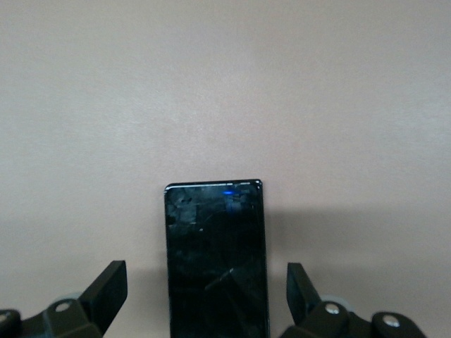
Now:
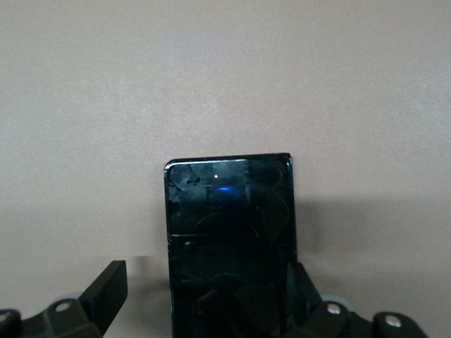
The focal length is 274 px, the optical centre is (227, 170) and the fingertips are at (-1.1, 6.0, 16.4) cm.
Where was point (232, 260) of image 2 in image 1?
[216, 261]
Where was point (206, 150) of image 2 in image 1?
[196, 175]
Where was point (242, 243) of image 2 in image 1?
[223, 247]
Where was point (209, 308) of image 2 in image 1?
[198, 298]
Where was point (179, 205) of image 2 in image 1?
[175, 219]
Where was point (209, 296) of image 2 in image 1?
[198, 289]
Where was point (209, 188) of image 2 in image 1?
[198, 206]
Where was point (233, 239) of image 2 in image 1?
[217, 245]
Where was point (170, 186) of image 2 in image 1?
[169, 204]
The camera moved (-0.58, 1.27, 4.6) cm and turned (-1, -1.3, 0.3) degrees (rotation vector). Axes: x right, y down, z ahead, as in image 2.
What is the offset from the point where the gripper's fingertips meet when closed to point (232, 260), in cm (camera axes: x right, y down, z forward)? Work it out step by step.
In image 1: (216, 261)
Lens distortion: small
Corrected for the turn = (216, 261) rotated by (1, 1.3, -0.3) degrees = (223, 256)
Shift in x = 223 - 232 = -9 px, too small to triangulate
Depth ≈ 15.1 cm
Right of the camera = (x - centre x) * depth / focal length = (232 - 227) * 15.1 / 274 = 0.3 cm
Down from the camera = (y - centre y) * depth / focal length = (260 - 170) * 15.1 / 274 = 5.0 cm
Offset = (right, down, depth) - fingertips = (0.3, 5.0, 15.1) - (-1.1, 6.0, 16.4) = (1.4, -1.0, -1.3) cm
Between the fingers? maybe
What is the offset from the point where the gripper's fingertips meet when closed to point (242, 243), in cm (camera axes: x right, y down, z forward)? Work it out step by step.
In image 1: (223, 247)
Lens distortion: small
Corrected for the turn = (223, 247) rotated by (1, 1.3, -0.3) degrees = (230, 242)
Shift in x = 230 - 242 = -12 px
Pixels from centre = 230 - 227 = 3 px
Depth = (focal length * move right - pixels from centre * move ahead) / shift = (274 * (-0.58) - 3 * 4.6) / (-12) = (-158.92 - 13.8) / (-12) = -172.72 / (-12) = 14.4 cm
Right of the camera = (x - centre x) * depth / focal length = (242 - 227) * 14.4 / 274 = 0.8 cm
Down from the camera = (y - centre y) * depth / focal length = (243 - 170) * 14.4 / 274 = 3.8 cm
Offset = (right, down, depth) - fingertips = (0.8, 3.8, 14.4) - (-1.1, 6.0, 16.4) = (1.9, -2.2, -2.0) cm
Between the fingers? no
